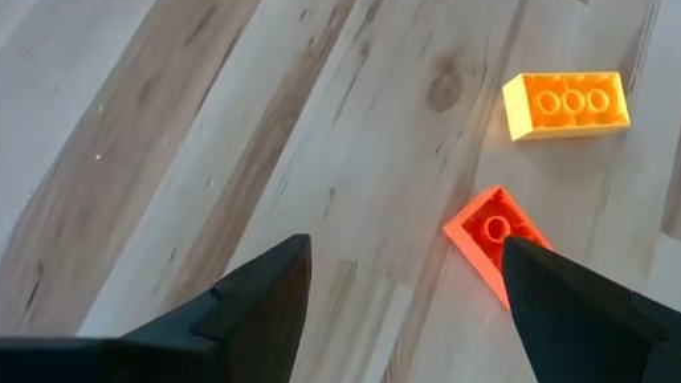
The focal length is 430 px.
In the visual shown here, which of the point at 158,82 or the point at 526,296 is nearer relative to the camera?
the point at 526,296

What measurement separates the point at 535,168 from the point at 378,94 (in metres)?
0.100

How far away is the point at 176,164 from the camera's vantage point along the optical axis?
20.7cm

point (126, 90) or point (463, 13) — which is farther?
point (463, 13)

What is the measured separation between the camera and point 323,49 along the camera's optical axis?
0.746 feet

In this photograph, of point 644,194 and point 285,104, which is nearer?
point 285,104

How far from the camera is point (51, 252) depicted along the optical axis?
19.4 cm

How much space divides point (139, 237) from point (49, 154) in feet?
0.177

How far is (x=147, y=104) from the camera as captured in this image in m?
0.209

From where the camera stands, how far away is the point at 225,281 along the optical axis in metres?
0.080

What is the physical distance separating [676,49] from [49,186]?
0.372 meters

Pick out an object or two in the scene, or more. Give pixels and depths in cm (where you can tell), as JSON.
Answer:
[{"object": "red block", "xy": [494, 235]}, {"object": "orange block", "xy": [567, 102], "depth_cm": 22.5}]

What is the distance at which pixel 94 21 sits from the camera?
0.211 metres

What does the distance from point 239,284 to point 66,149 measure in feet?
0.540

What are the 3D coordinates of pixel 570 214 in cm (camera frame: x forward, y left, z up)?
(23.6, -13.2, -1.3)

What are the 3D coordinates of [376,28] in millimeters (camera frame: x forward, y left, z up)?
(234, -20, 90)

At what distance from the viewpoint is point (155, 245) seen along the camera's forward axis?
0.200 metres

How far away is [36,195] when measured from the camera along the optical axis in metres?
0.196
